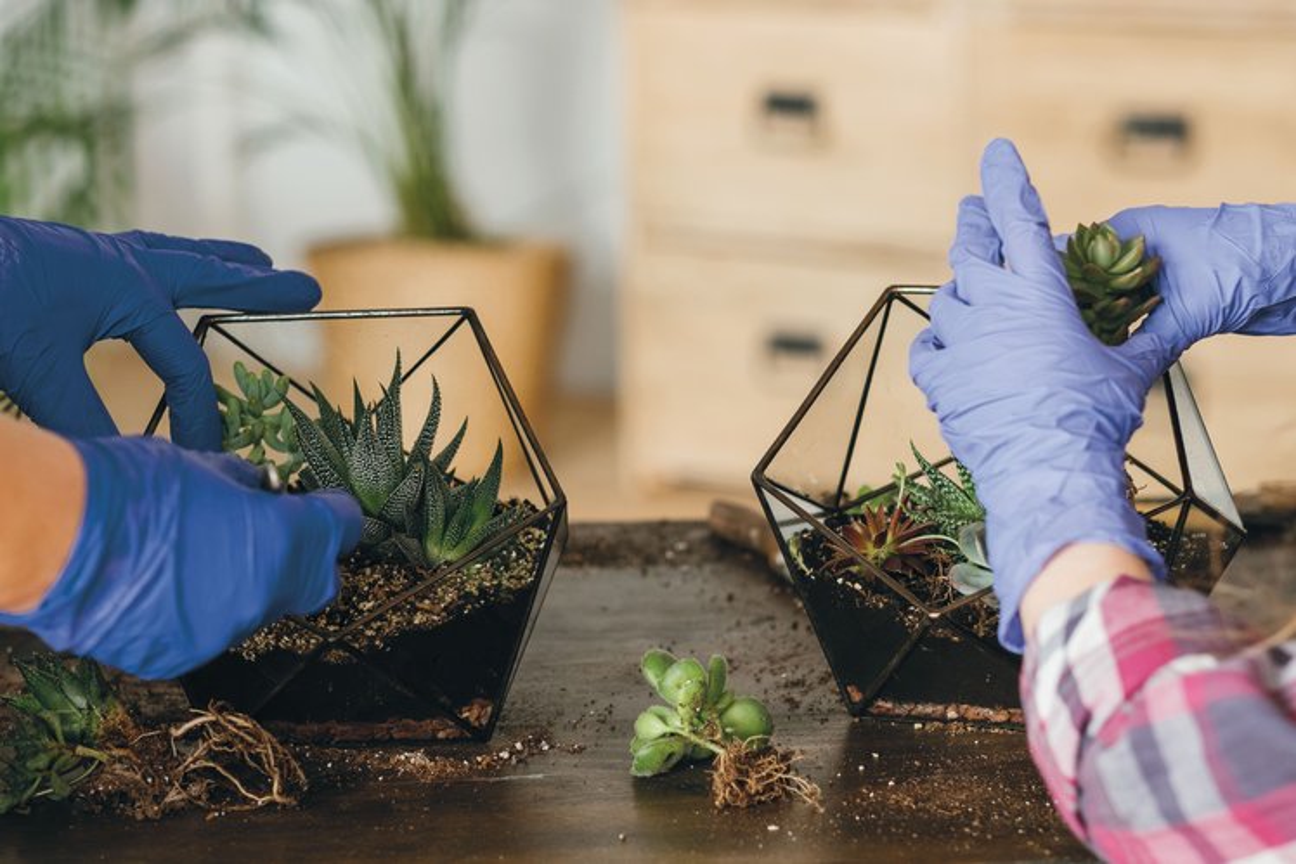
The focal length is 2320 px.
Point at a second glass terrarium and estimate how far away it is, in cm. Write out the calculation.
Position in the image: (922, 603)
Edge pixels: (777, 534), (1234, 509)
Span in the image = sqrt((1234 - 777)**2 + (534 - 509)**2) = 458 px
Real span ~ 19.5 cm
Distance = focal length * real span / span in the image = 2320 * 19.5 / 458 = 98.8 cm
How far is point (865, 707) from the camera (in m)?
0.983
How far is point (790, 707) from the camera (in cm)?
99.7
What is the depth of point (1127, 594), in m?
0.845
